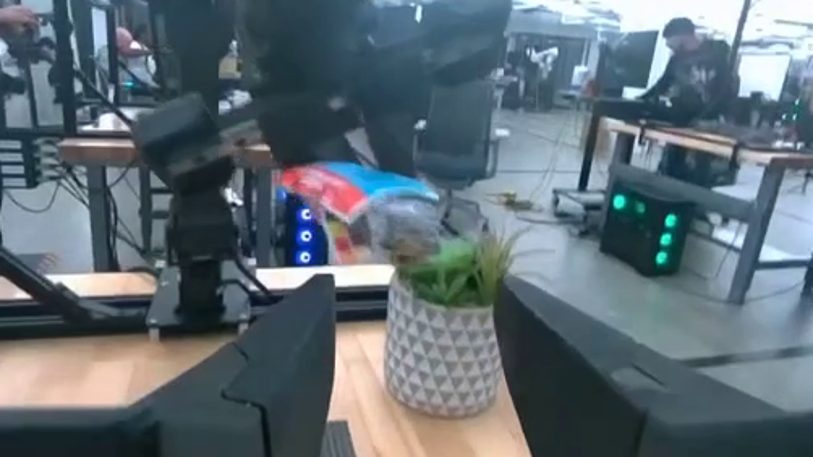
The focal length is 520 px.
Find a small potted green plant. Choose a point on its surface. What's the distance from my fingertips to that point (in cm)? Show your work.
Where the fingertips would meet: pixel (425, 304), depth ≈ 10.9 cm
Small potted green plant: pixel (441, 339), depth ≈ 50.3 cm
Ahead = object depth - fingertip depth = 50.3 - 10.9 = 39.4 cm
Right of the fingertips ≈ 5.4 cm
Down from the fingertips ≈ 10.1 cm
Straight-line distance = √(ahead² + right² + down²) = √(39.4² + 5.4² + 10.1²) = 41.0 cm
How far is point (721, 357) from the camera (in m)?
2.368
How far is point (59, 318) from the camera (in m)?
0.622
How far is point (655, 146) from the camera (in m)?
3.545
